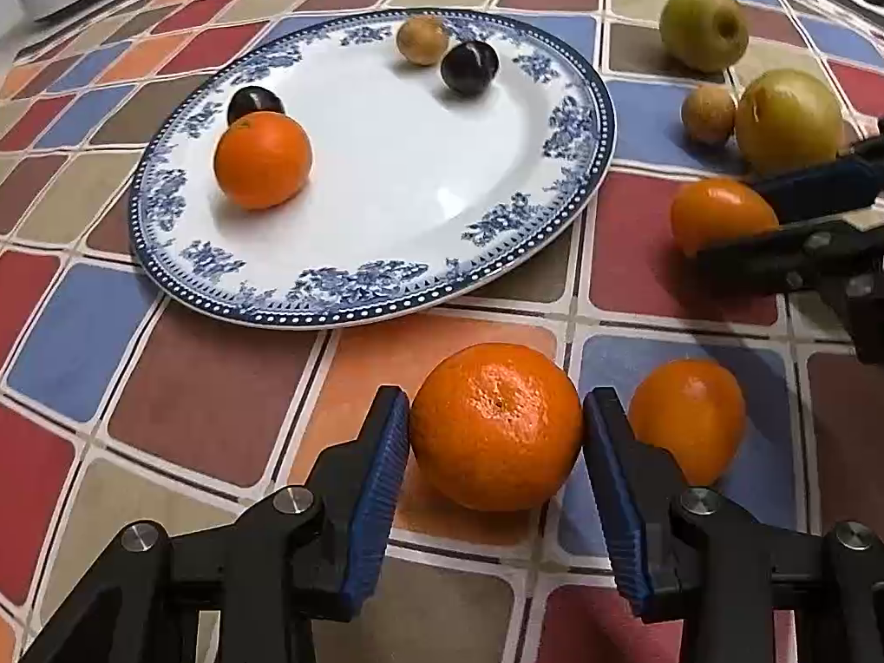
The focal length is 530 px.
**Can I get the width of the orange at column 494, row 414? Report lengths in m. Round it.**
The real width of the orange at column 494, row 414 is roughly 0.04 m.

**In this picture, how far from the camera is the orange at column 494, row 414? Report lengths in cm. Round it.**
Measured from the camera, the orange at column 494, row 414 is 11 cm away.

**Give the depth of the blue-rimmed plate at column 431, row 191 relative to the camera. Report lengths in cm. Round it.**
The blue-rimmed plate at column 431, row 191 is at a depth of 20 cm.

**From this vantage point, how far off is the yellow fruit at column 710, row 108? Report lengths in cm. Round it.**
The estimated depth of the yellow fruit at column 710, row 108 from the camera is 21 cm.

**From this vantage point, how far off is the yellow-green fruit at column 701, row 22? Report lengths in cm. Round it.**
Looking through the camera, the yellow-green fruit at column 701, row 22 is about 24 cm away.

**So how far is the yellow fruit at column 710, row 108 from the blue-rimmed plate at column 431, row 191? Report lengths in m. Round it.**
The distance separating the yellow fruit at column 710, row 108 and the blue-rimmed plate at column 431, row 191 is roughly 0.12 m.

